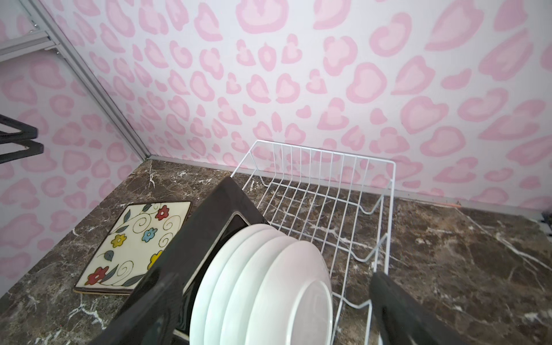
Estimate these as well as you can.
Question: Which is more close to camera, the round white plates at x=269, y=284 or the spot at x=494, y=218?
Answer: The round white plates at x=269, y=284.

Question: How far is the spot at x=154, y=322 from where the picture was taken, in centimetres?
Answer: 7.5 cm.

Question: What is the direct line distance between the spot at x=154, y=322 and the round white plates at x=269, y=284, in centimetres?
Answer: 16.3 cm.

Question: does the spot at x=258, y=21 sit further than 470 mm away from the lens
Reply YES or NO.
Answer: NO.

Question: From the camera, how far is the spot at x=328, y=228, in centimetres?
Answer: 44.2 cm.

